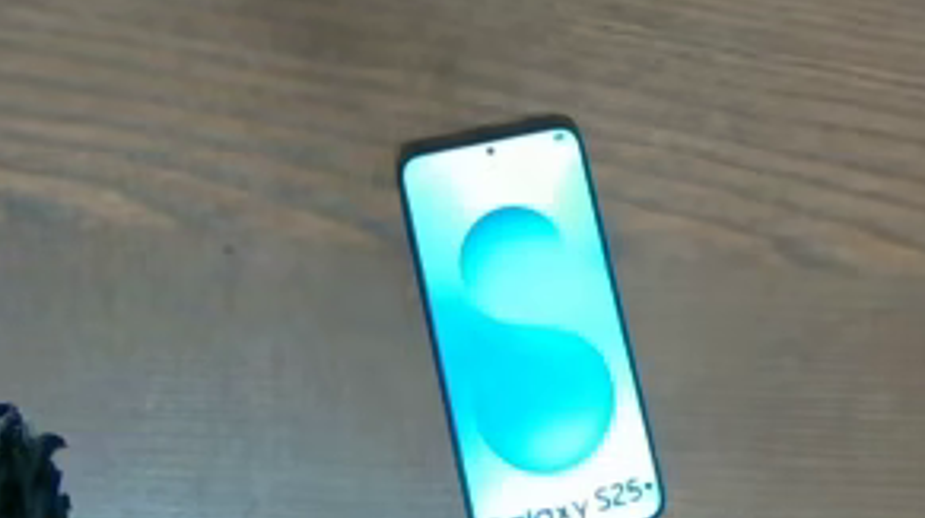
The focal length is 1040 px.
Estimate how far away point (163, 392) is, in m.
0.37
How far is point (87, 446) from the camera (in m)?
0.36
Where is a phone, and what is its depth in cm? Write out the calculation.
Position in the image: (557, 459)
Edge pixels: (437, 358), (621, 319)
Apparent size = √((621 - 437)² + (358 - 319)²) = 188 px
True size ≈ 7.3 cm
Depth = focal length × true size / apparent size = 1040 × 7.3 / 188 = 40.4 cm
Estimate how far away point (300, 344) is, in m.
0.38
